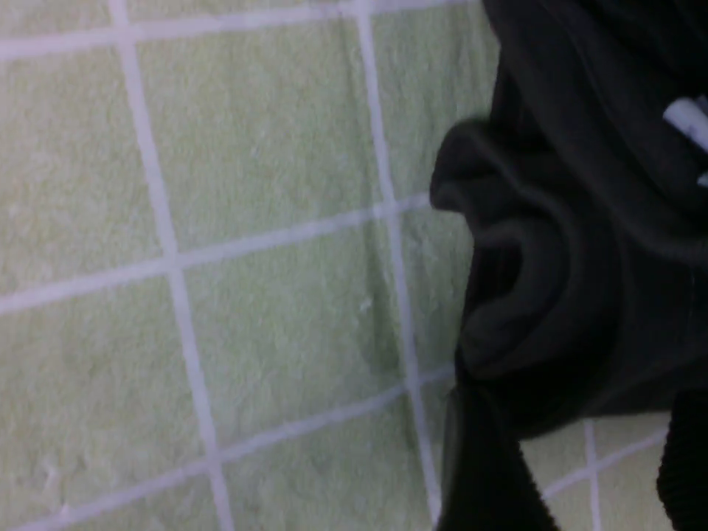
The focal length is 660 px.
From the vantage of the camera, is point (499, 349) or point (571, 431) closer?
point (499, 349)

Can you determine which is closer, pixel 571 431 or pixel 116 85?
pixel 116 85

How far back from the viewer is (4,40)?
0.106 metres

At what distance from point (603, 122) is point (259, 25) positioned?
64mm

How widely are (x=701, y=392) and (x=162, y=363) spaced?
3.68 inches

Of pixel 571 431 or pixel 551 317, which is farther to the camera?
pixel 571 431

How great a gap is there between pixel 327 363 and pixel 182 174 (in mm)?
49

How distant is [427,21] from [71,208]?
0.080m

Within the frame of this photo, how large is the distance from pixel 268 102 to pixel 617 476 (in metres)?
0.135

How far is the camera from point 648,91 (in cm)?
11.2

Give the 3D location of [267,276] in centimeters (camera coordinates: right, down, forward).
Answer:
(-1.7, 0.2, 13.0)

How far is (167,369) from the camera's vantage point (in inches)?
4.86

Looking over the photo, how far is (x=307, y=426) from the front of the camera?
0.138 m

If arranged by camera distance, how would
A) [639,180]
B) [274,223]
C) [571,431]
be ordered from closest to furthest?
[639,180]
[274,223]
[571,431]

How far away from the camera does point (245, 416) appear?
5.18 inches

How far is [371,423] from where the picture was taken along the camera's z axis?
145mm

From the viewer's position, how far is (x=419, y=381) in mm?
149

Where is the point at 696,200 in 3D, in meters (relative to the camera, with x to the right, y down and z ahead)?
(0.053, -0.010, 0.107)

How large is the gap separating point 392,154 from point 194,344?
2.21 inches

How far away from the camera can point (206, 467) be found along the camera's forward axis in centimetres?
12.9

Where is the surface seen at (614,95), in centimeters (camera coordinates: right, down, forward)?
(4.3, -2.8, 11.3)

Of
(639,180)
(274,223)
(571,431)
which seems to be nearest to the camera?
(639,180)

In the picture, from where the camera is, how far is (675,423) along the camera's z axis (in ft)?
0.374
